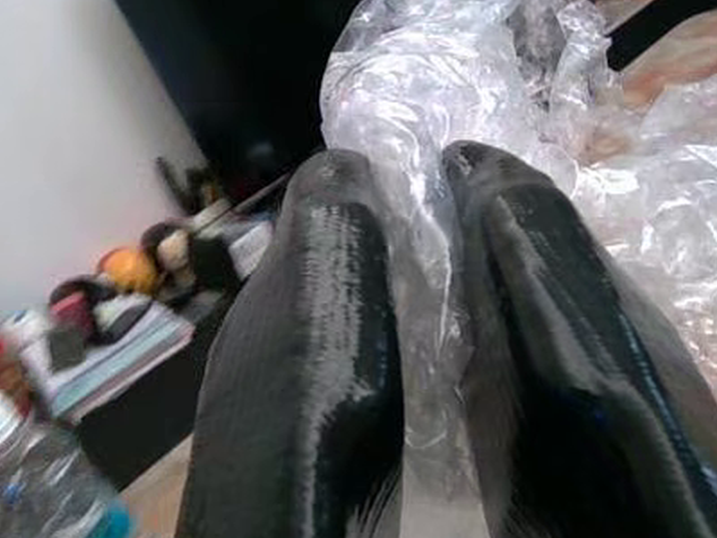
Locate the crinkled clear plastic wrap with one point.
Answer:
(479, 47)

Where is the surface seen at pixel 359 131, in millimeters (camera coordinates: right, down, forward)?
(0, -19, 98)

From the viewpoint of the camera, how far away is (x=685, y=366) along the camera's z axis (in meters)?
0.07

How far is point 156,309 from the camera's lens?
1111 millimetres

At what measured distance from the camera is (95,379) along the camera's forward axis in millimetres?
1023

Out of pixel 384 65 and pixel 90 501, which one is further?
pixel 90 501

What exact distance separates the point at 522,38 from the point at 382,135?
0.04 m

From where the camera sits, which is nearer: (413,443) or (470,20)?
(413,443)

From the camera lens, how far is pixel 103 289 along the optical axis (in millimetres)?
1129

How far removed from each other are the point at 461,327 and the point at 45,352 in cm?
121.8

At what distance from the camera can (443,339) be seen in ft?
0.26

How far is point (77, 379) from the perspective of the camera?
1.02m

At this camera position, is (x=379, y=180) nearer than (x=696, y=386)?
No

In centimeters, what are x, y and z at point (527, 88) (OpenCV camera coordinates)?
(2.8, -3.0, 12.0)

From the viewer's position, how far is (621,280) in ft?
0.21

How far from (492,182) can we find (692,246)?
1.55 inches

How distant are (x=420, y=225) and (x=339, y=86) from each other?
0.04m

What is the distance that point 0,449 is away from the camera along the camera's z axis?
331mm
